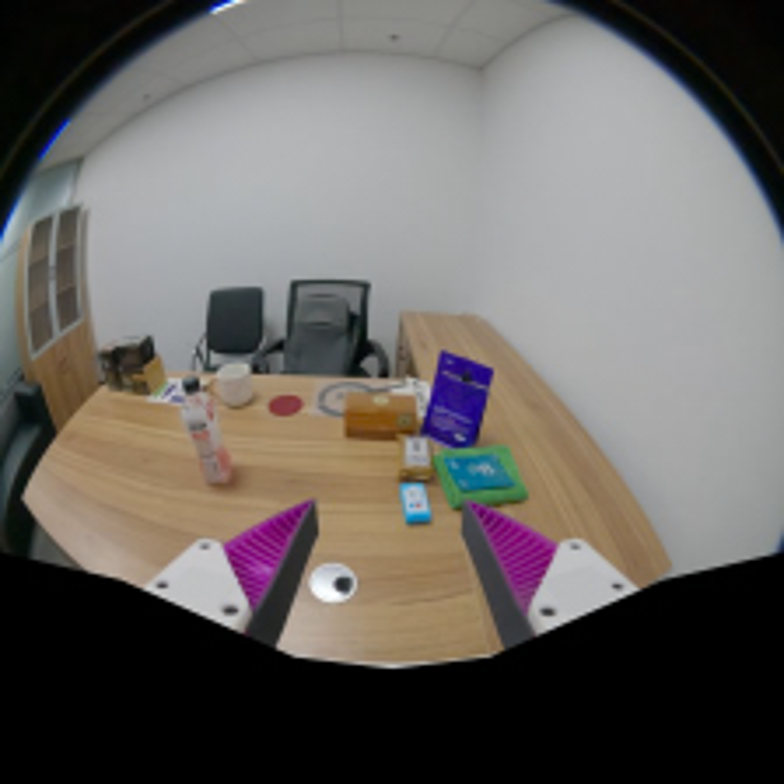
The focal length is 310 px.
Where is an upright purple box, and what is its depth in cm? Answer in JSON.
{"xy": [460, 397], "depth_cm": 61.6}
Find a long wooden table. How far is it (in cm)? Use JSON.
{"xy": [211, 516], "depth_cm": 42.4}
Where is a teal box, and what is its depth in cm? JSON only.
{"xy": [481, 474], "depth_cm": 53.4}
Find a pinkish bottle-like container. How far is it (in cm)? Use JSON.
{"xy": [215, 456], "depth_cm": 45.7}
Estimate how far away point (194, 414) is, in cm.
40.7
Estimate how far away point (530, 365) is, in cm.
108.7
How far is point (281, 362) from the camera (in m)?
2.035
